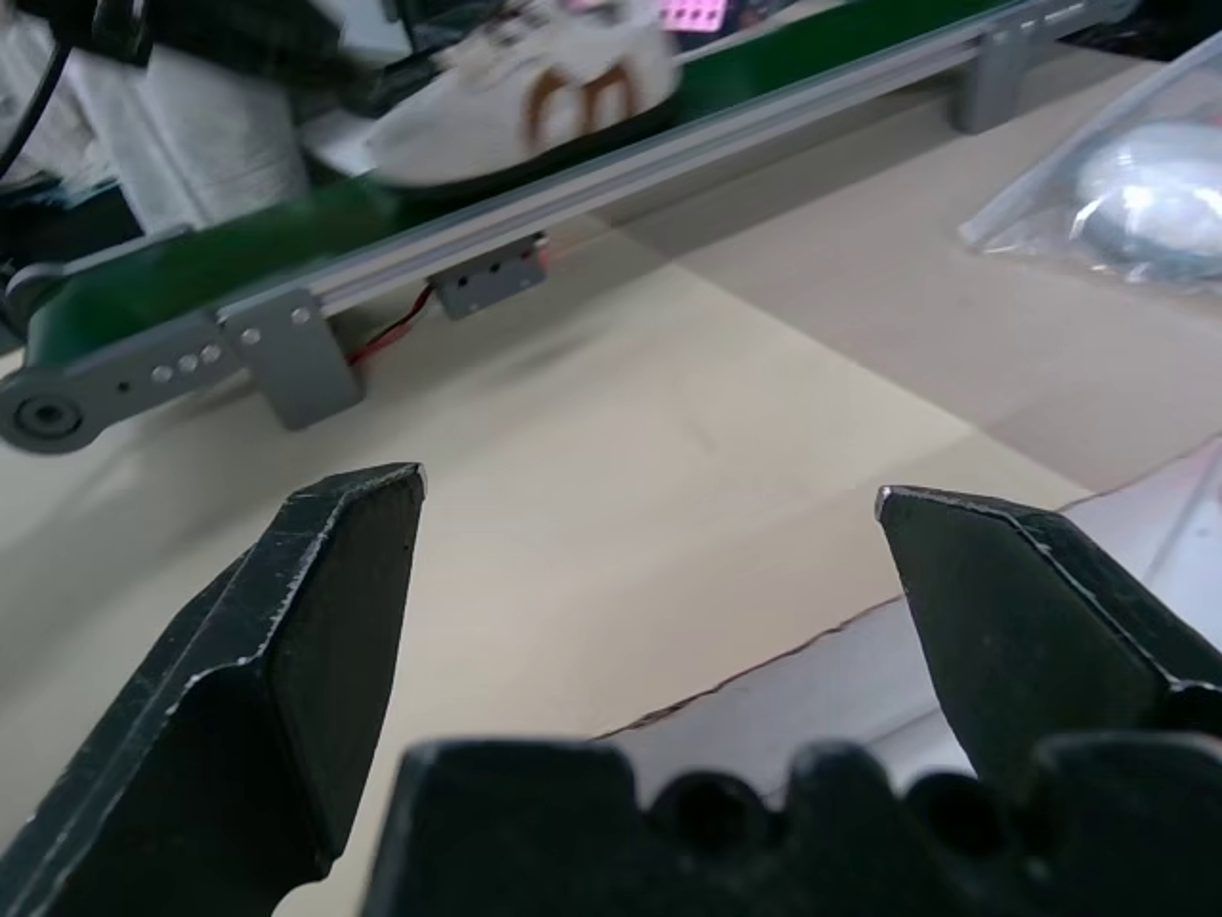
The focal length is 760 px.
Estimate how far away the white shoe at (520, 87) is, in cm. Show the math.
Physical span ≈ 14.9 cm
Endpoints: (367, 144), (665, 34)
Apparent span = √((665 - 367)² + (144 - 34)²) = 318 px
Depth = focal length × physical span / apparent span = 760 × 14.9 / 318 = 35.6 cm
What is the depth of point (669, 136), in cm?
37.2
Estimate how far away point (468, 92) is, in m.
0.327
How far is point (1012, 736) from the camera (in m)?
0.076
